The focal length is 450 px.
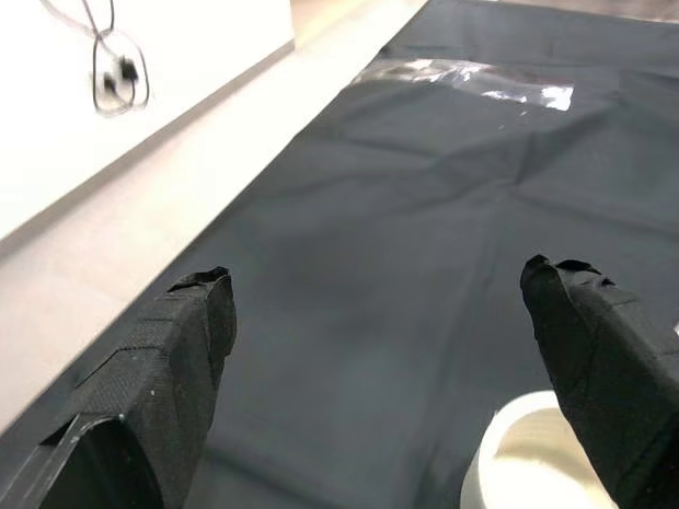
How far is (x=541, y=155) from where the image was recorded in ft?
1.231

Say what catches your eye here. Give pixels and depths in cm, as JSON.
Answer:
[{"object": "black cloth", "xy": [426, 211], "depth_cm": 32.9}]

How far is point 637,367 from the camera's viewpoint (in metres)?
0.066

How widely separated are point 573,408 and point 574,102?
0.432m

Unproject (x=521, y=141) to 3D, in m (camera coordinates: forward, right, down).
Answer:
(0.387, 0.161, -0.099)

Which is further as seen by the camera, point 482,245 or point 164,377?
point 482,245

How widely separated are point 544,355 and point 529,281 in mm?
17

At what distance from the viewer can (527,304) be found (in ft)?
0.332

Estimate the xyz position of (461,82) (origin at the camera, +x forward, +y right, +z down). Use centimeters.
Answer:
(45.1, 12.6, -17.7)

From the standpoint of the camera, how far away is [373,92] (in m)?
0.434

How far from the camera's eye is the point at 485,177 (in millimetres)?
355

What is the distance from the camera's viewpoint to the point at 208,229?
0.992 ft

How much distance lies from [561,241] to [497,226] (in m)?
0.044

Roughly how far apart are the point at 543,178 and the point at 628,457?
326 millimetres

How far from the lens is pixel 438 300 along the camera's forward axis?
0.909 feet

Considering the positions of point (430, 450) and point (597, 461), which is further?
point (430, 450)

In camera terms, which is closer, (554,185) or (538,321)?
(538,321)

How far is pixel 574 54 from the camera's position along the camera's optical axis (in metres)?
0.503
